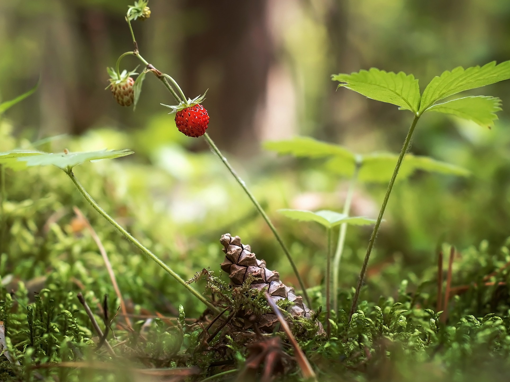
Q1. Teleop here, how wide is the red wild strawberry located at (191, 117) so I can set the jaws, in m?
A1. 0.012 m

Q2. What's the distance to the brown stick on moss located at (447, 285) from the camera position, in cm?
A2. 18.6 cm

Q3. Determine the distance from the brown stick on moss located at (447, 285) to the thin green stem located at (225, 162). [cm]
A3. 10.6 cm

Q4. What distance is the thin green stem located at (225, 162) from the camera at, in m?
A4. 0.158 m

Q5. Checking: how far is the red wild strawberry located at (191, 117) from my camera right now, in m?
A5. 0.150 m

